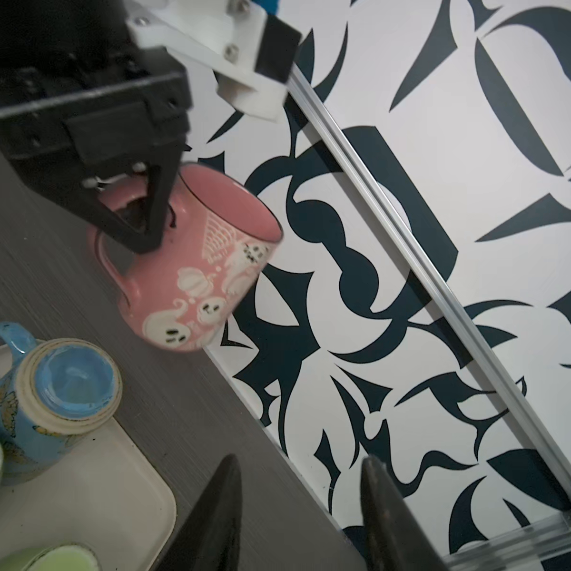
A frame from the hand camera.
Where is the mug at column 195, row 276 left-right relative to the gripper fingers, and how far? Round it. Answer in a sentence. The left/right displacement of the mug at column 195, row 276 relative to the tool tip is 0.08 m left.
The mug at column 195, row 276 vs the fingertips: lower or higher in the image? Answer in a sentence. The mug at column 195, row 276 is higher in the image.
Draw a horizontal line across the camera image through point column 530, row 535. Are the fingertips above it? Yes.
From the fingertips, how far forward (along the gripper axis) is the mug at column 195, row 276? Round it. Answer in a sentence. The along-axis distance from the fingertips to the mug at column 195, row 276 works out to 0.13 m.
